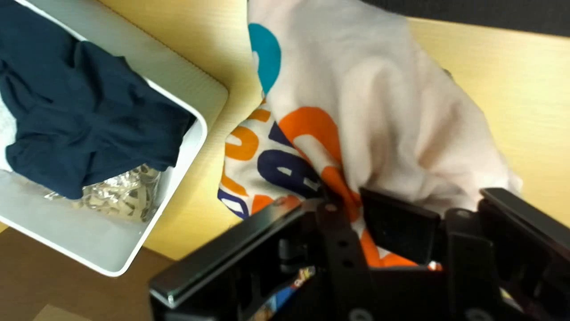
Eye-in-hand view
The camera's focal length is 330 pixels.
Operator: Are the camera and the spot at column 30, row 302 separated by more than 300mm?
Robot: Yes
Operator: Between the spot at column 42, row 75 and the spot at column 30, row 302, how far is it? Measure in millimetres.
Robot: 362
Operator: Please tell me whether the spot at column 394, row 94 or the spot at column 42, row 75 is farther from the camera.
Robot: spot at column 42, row 75
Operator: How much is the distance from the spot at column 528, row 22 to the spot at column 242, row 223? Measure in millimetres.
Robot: 548
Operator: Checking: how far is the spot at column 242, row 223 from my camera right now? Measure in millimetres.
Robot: 117
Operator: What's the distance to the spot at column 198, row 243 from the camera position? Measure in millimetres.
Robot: 636
